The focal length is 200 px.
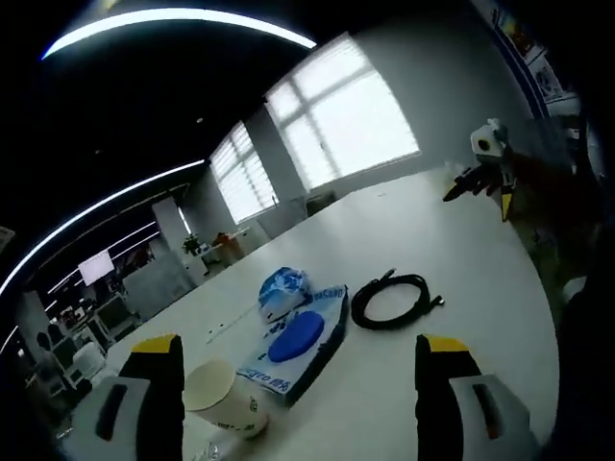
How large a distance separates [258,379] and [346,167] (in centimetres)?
261.9

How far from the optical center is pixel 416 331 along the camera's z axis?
210mm

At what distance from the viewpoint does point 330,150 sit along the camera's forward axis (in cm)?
249.2

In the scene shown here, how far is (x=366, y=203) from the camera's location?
1.104 meters

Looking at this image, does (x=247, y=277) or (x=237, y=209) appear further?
(x=237, y=209)

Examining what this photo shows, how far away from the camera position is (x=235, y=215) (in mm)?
4628

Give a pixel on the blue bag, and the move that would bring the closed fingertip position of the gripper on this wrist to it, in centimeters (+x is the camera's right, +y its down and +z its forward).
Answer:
(283, 288), offset (-3.5, 3.4, 25.4)

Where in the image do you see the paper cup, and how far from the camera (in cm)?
(225,409), 12.7 cm

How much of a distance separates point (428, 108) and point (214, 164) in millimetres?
4489

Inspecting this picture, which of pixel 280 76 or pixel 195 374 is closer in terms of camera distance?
pixel 195 374

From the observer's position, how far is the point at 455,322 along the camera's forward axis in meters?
0.185

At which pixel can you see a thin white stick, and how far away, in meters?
(230, 326), 0.427 meters

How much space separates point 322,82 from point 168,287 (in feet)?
9.168

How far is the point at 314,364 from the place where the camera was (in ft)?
0.723

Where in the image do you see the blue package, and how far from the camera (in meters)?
[297, 340], 0.270 meters

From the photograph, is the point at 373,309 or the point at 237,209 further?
the point at 237,209

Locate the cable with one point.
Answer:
(395,302)

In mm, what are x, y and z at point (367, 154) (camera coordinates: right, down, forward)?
(774, -1087, 2209)

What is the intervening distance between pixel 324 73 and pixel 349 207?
2.129 m

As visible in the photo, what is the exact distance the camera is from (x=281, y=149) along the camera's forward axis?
2.890 meters

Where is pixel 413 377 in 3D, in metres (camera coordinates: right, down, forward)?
(0.114, 0.138, 0.153)

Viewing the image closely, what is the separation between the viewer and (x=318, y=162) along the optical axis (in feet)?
8.844
